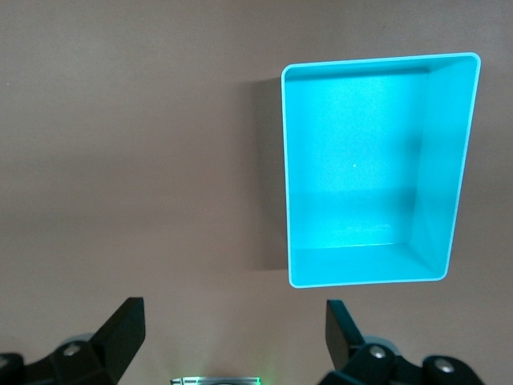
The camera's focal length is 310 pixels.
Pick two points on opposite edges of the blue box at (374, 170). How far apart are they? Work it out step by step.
Actual size ≈ 25.1 cm
Endpoints: (285, 174), (464, 167)
Apparent size = √((464 − 285)² + (174 − 167)²) = 179 px
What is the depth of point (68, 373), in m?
0.095
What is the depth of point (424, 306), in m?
0.592
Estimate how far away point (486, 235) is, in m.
0.541
